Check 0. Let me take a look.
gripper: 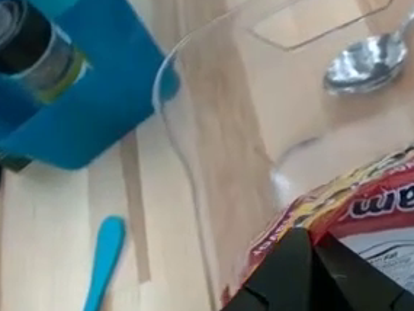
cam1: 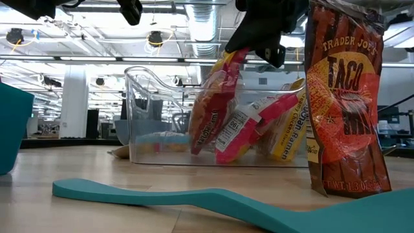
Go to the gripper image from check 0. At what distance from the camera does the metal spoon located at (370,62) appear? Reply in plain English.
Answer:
Around 10.8 inches.
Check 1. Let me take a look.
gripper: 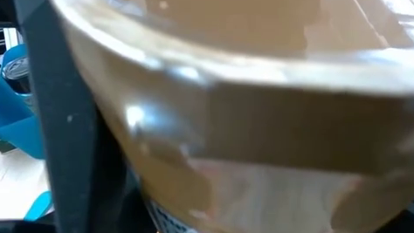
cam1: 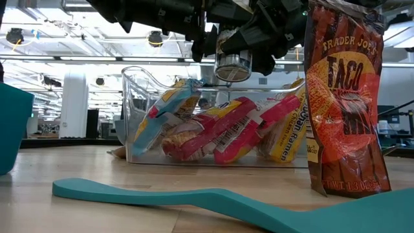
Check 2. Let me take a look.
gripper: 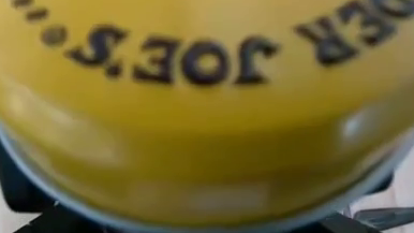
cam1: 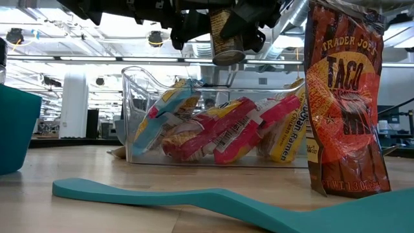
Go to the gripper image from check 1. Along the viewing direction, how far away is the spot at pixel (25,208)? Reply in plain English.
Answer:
About 11.9 inches from the camera.
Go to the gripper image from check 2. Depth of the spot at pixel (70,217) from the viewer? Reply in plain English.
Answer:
2.9 inches from the camera.
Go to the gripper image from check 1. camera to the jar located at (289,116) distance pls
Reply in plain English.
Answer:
1.5 inches from the camera.
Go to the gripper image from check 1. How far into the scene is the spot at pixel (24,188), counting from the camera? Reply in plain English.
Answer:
Somewhere near 12.7 inches.
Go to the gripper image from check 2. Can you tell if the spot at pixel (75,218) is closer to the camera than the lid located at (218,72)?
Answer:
no
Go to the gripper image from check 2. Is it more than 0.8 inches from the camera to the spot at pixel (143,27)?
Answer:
yes
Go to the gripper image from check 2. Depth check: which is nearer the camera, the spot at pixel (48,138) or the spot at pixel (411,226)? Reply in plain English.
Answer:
Pretty sure it's the spot at pixel (48,138).
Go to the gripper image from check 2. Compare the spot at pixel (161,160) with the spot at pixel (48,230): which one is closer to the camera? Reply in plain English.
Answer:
It's the spot at pixel (161,160).
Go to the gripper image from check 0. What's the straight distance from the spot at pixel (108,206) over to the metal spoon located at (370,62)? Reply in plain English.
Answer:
Somewhere around 7.8 inches.
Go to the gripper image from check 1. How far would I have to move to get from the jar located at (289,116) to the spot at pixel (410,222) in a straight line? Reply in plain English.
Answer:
Estimated: 1.8 inches.
